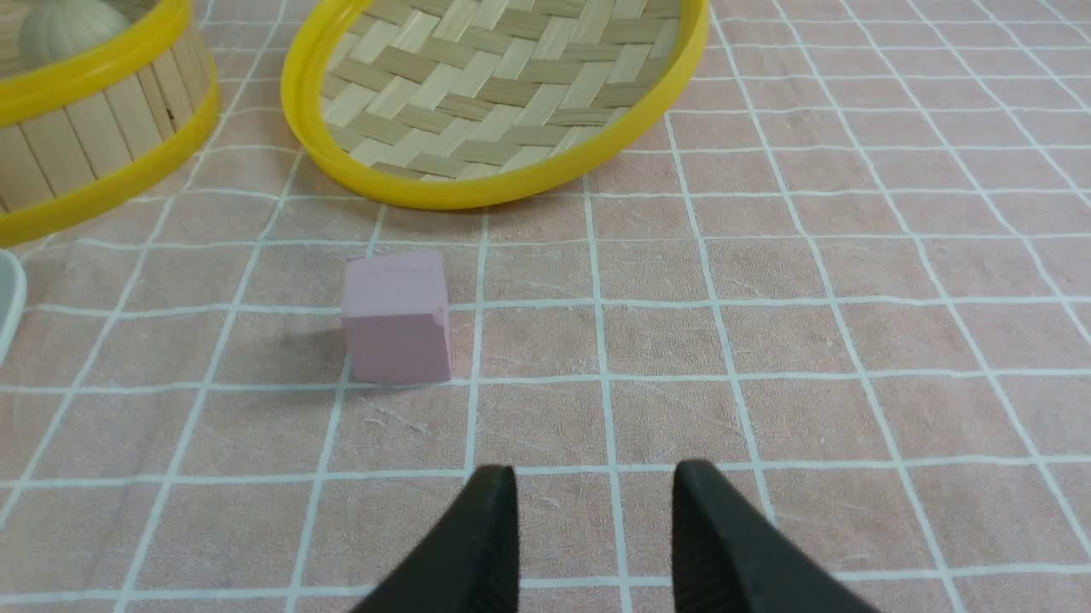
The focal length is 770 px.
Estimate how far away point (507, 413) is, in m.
0.275
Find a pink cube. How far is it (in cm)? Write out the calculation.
Location: (395, 309)
Opposite edges: (393, 255), (397, 383)
Span in pixels = sqrt((397 - 393)**2 + (383 - 255)**2) = 128 px
True span ~ 4.7 cm
Depth = focal length * true span / span in pixels = 770 * 4.7 / 128 = 28.3 cm
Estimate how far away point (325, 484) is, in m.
0.254
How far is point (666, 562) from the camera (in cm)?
23.5
